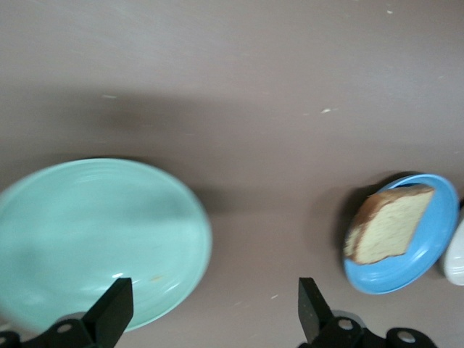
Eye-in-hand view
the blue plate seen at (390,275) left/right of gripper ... right
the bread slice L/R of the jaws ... right
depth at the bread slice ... 35 cm
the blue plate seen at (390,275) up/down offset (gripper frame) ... 11 cm down
